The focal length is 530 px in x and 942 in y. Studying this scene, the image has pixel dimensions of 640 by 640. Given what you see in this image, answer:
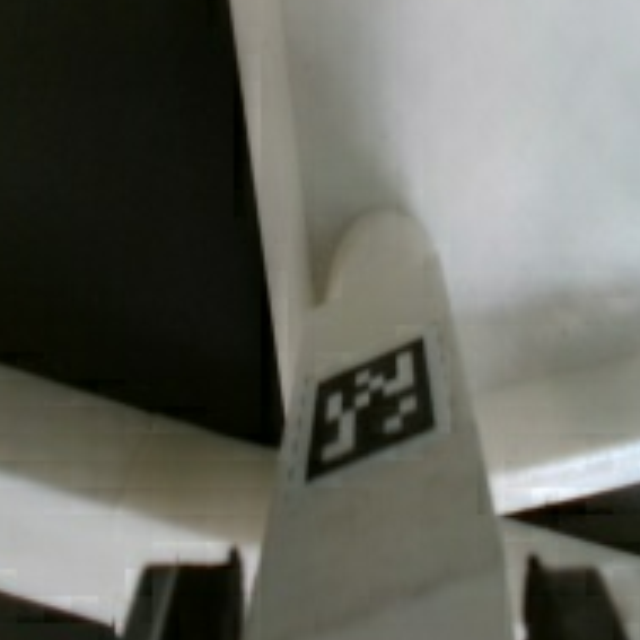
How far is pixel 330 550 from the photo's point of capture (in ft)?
0.213

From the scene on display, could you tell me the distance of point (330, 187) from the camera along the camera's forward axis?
14.1 cm

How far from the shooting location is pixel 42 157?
14.7 cm

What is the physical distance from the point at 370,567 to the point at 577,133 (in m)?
0.105

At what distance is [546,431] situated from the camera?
13.4 centimetres

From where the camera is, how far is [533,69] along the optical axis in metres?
0.132

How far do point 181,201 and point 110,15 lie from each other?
0.031 meters

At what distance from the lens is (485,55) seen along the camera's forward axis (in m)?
0.132

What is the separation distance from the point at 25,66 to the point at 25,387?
0.050 metres

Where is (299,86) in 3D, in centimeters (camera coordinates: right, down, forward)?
(-0.5, -3.4, 13.7)

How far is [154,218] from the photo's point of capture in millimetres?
149

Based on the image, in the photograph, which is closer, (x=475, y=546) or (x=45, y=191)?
(x=475, y=546)

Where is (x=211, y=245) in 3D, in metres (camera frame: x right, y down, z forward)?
(-0.030, -0.012, 0.149)

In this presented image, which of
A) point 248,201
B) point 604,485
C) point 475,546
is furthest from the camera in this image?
point 248,201

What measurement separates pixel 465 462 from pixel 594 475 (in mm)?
75

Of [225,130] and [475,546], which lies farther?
[225,130]

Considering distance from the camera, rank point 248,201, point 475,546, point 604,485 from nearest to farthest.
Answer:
1. point 475,546
2. point 604,485
3. point 248,201

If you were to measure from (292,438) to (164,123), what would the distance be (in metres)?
0.079

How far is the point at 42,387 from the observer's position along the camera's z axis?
0.519 feet

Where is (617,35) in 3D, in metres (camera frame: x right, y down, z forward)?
(0.074, -0.040, 0.130)

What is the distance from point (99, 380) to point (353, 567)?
11.9 cm

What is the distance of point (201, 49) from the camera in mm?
139

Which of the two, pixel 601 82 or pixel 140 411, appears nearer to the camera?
pixel 601 82
